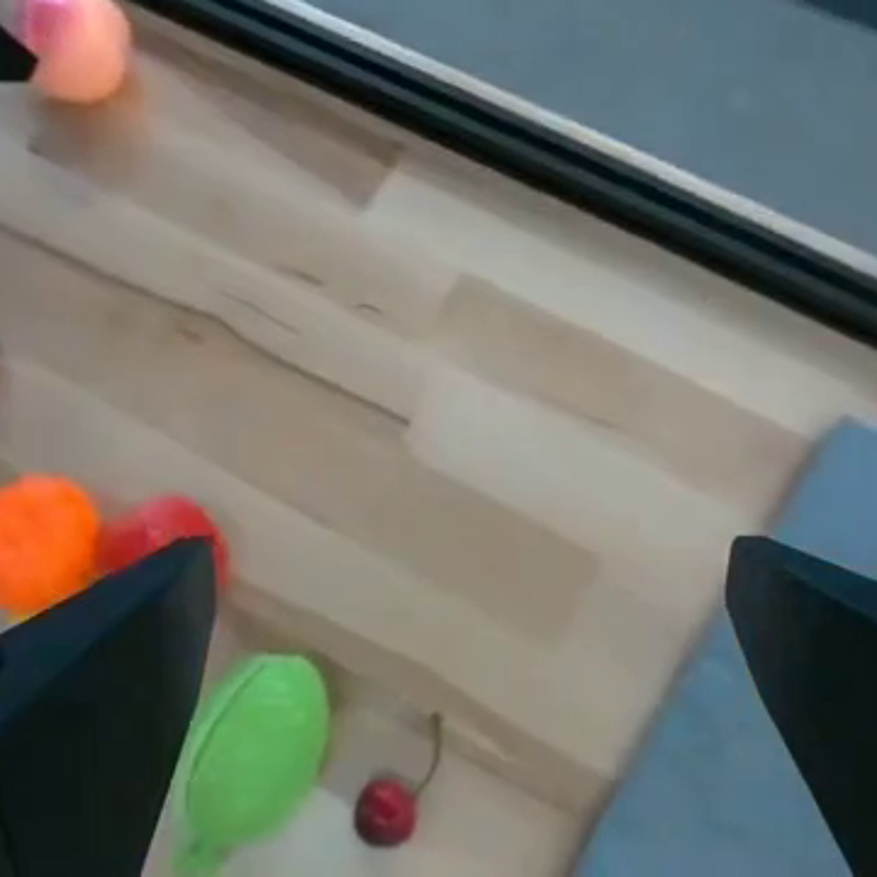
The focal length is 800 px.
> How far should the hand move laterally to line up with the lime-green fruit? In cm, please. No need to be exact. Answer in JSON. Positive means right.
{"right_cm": -7}
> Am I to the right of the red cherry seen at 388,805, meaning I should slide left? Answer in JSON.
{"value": true}
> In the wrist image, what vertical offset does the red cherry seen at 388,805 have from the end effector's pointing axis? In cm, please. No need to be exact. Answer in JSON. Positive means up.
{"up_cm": -17}
